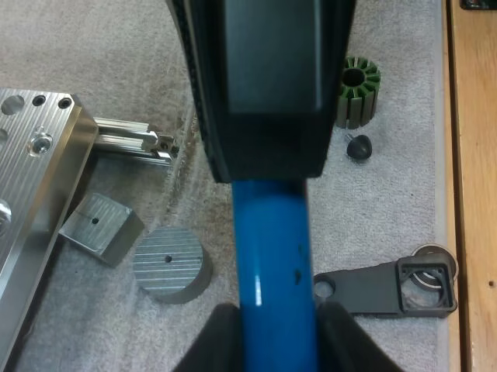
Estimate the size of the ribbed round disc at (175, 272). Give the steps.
Actual span ≈ 5.4 cm
Opposite edges: (150, 234), (193, 299)
Span in pixels = √((193 - 150)² + (299 - 234)²) = 78 px
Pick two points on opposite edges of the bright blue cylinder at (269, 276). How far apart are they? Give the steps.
Actual span ≈ 1.7 cm
Opposite edges: (238, 279), (311, 274)
Span in pixels = √((311 - 238)² + (279 - 274)²) = 73 px
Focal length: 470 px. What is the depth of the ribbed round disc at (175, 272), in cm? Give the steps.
Distance from the camera = focal length × actual span / span in pixels = 470 × 5.4 / 78 = 32.5 cm
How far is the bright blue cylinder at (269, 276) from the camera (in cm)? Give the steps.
Distance from the camera = focal length × actual span / span in pixels = 470 × 1.7 / 73 = 10.9 cm
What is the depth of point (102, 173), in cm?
39.2
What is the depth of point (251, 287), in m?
0.109
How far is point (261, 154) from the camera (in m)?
0.094
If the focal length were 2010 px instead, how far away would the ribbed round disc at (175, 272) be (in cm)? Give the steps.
Distance from the camera = focal length × actual span / span in pixels = 2010 × 5.4 / 78 = 139.2 cm
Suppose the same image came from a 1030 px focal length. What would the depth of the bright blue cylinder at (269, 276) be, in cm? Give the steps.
Distance from the camera = focal length × actual span / span in pixels = 1030 × 1.7 / 73 = 24.0 cm
